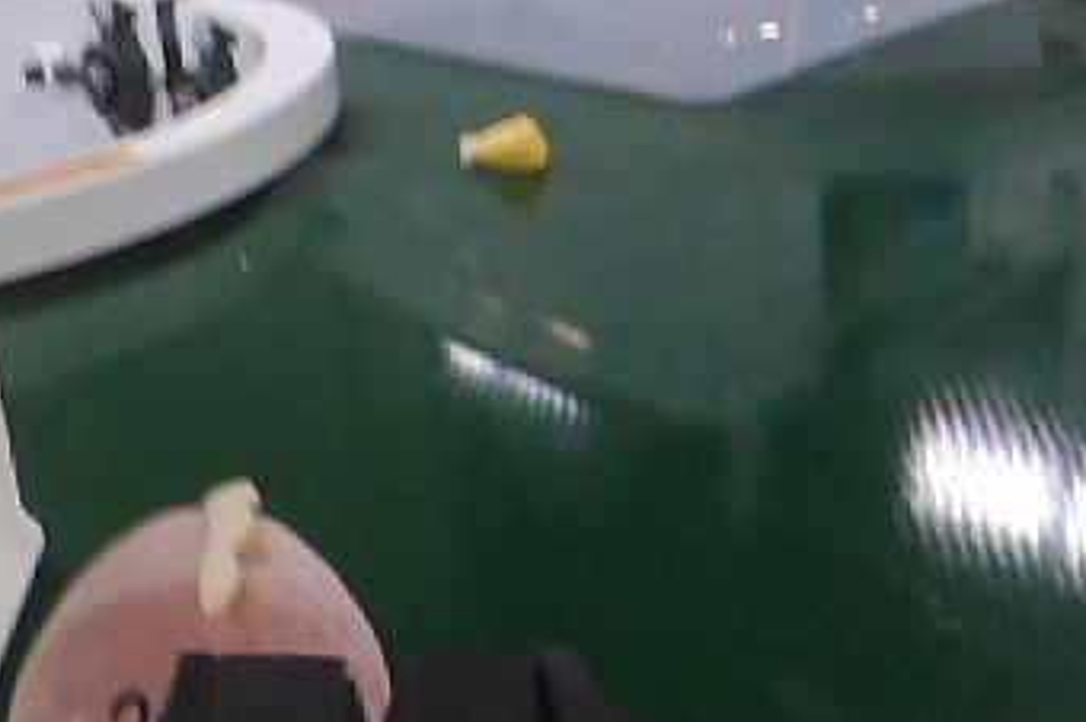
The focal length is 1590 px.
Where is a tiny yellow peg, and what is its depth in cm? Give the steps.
Position in the image: (503, 142)
Edges: (458, 143), (547, 143)
Apparent size = 547 - 458 = 89 px
Real size ≈ 4.7 cm
Distance = focal length * real size / apparent size = 1590 * 4.7 / 89 = 84.0 cm
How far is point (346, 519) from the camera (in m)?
0.502
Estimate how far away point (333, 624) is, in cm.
36.2
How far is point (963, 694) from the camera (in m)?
0.388
